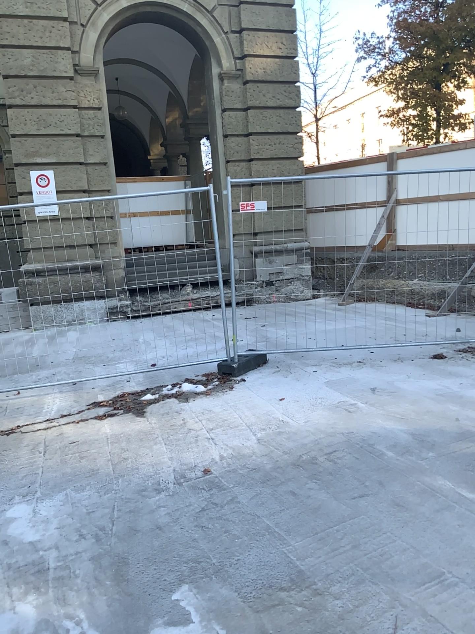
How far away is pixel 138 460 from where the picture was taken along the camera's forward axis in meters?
3.62

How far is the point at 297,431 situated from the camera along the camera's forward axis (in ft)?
12.6

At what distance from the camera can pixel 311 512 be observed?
276cm

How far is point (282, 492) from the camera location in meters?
3.00

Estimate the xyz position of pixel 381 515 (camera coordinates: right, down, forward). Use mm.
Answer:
(729, 1034, 2648)

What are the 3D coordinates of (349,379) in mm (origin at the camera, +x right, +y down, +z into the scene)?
(1065, 652, 4973)

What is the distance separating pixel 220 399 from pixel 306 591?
8.81 ft

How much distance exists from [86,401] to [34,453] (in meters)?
1.08

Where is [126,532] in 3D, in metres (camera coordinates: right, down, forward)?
(-0.58, 1.16, 2.75)

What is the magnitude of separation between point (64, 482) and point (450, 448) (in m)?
2.47

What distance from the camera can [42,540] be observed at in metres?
2.76

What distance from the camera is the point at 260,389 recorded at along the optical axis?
4.98 metres

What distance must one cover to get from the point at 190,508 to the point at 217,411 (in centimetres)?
156

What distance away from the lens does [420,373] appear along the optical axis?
4.92m

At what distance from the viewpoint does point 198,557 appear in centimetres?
248

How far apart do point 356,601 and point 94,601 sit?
1.10 meters

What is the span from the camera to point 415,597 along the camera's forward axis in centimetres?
206
